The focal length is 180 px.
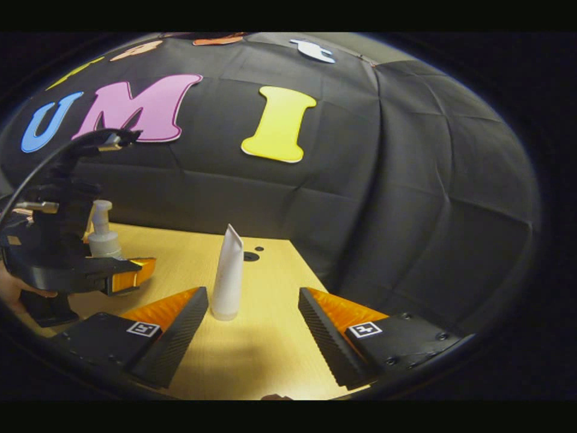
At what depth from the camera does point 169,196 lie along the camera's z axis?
0.411 m

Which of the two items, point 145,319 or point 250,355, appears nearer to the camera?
point 145,319

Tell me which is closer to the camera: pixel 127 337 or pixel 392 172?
pixel 127 337

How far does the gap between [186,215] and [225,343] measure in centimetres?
40.6

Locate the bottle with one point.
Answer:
[104,237]

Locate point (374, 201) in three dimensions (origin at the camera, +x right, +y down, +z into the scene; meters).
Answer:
(0.324, -0.067, 0.611)

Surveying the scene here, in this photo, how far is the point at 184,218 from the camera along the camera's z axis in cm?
44.9

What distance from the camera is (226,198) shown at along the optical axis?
1.553 ft

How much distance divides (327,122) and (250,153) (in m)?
0.269

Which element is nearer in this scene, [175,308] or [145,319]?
[145,319]

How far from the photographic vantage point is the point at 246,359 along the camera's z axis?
0.138 m

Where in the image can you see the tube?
(228, 279)

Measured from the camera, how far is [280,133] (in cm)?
44.2

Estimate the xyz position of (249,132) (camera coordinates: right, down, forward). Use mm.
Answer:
(-88, -251, 418)

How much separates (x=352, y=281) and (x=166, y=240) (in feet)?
2.012

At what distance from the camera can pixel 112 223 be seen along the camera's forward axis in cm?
35.1

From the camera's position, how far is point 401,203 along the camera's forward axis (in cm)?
54.9

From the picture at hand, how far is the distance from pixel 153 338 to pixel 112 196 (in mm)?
551

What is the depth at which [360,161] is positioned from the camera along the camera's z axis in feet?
1.845
